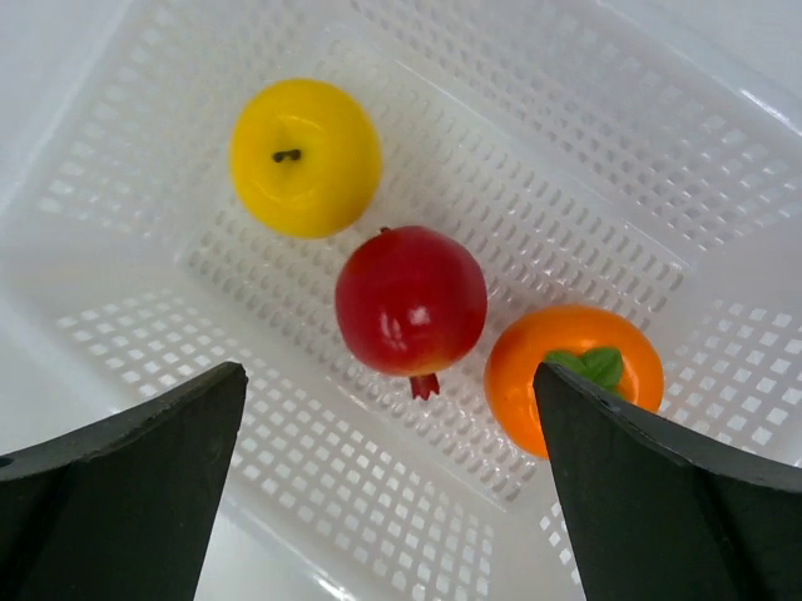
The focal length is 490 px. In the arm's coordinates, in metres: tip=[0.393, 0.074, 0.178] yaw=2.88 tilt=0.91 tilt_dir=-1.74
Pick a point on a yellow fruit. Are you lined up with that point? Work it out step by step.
Yellow fruit: pixel (305, 144)
Spot straight below the gripper: (411, 353)
Error right in the picture: about -0.051 m
Error up in the picture: about 0.097 m
Picture right, in the arm's axes = (cos(yaw), sin(yaw)) = (cos(2.88), sin(2.88)) = (-0.966, 0.259)
Picture up, in the arm's axes = (-sin(yaw), cos(yaw)) = (-0.259, -0.966)
Move = error right * picture right + error up * picture up = -0.051 * (-0.966, 0.259) + 0.097 * (-0.259, -0.966) = (0.024, -0.107) m
New position = tip + move = (0.393, 0.074) + (0.024, -0.107) = (0.417, -0.033) m
Length of the move = sqrt(0.024^2 + (-0.107)^2) = 0.110 m
Lined up (within 0.02 m)? 0.110 >= 0.02, so no
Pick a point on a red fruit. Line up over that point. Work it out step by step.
Red fruit: pixel (410, 299)
Spot straight below the gripper: (411, 353)
Error right in the picture: about 0.000 m
Error up in the picture: about 0.024 m
Picture right, in the arm's axes = (cos(yaw), sin(yaw)) = (cos(2.88), sin(2.88)) = (-0.966, 0.259)
Picture up, in the arm's axes = (-sin(yaw), cos(yaw)) = (-0.259, -0.966)
Move = error right * picture right + error up * picture up = 0.000 * (-0.966, 0.259) + 0.024 * (-0.259, -0.966) = (-0.006, -0.023) m
New position = tip + move = (0.393, 0.074) + (-0.006, -0.023) = (0.387, 0.051) m
Length of the move = sqrt((-0.006)^2 + (-0.023)^2) = 0.024 m
Lined up before moving (within 0.02 m)? 0.024 >= 0.02, so no
